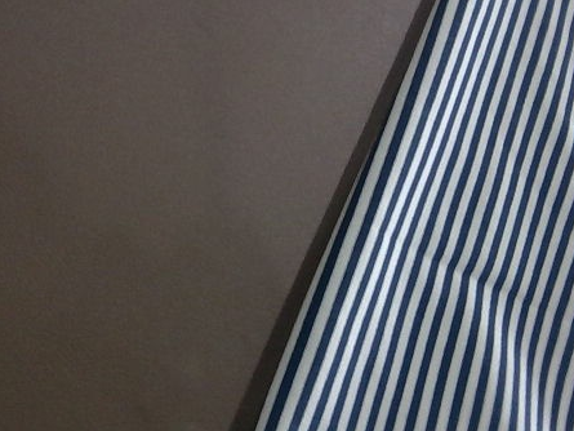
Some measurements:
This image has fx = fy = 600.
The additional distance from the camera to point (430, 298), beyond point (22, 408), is 1.6 inches.
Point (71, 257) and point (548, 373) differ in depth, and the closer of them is point (71, 257).
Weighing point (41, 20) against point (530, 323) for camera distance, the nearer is point (41, 20).
